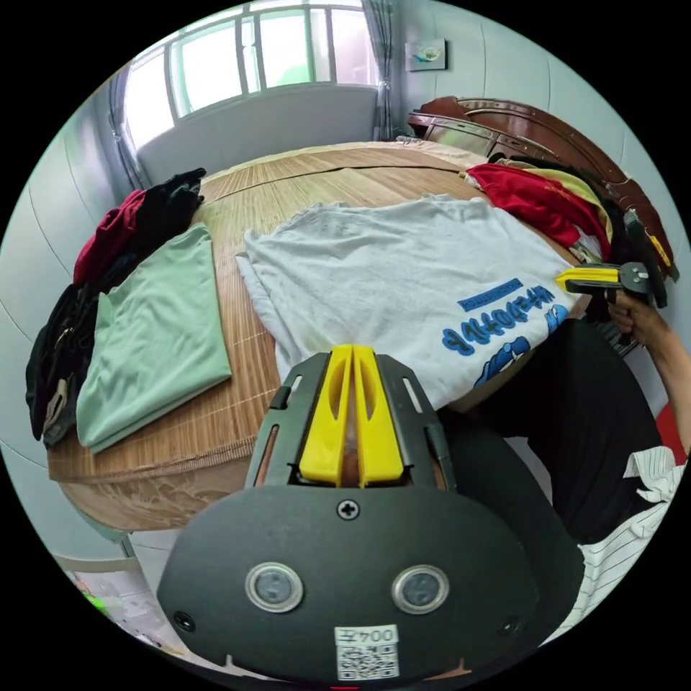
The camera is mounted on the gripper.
camera-to-point <322, 257> distance: 297mm
point <520, 294>-point <425, 528> closer to camera: point <425, 528>
camera-to-point <273, 236> distance: 333mm
point <185, 448> camera depth: 172mm
point <304, 182> camera depth: 566mm
point <255, 251> range from camera: 290mm
point <520, 294>–point <185, 448> distance: 520mm
